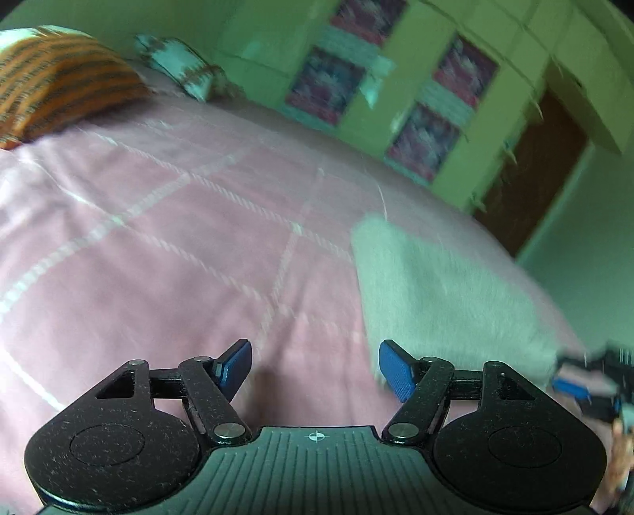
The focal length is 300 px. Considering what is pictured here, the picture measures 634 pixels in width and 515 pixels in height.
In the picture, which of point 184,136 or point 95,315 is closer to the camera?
point 95,315

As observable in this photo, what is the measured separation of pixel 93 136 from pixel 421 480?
0.511 metres

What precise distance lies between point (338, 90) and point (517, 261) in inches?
105.47

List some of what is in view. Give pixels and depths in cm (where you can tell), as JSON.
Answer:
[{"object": "orange striped pillow", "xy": [56, 87]}, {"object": "folded grey pants", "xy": [440, 301]}, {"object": "brown door", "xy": [531, 174], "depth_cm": 229.7}, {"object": "white patterned cushion", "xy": [178, 67], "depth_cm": 67.7}]

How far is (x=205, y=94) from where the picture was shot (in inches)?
29.11

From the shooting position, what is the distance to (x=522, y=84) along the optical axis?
4.785ft

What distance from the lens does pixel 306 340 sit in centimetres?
21.9

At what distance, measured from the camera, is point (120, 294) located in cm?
16.4

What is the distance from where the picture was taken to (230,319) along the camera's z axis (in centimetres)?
20.0

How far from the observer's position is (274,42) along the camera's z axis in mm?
1446

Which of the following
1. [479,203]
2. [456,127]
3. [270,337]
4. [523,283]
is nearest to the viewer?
[270,337]

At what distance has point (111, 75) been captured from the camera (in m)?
0.359

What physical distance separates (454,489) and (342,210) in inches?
18.79

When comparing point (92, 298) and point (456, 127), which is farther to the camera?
point (456, 127)

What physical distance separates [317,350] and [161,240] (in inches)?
6.22

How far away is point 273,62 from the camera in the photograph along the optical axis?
1.528 metres

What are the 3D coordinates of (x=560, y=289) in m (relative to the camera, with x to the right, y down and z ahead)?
(2.412, 0.075, 2.222)

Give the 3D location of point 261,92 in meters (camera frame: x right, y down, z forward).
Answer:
(-0.350, -1.227, 1.643)
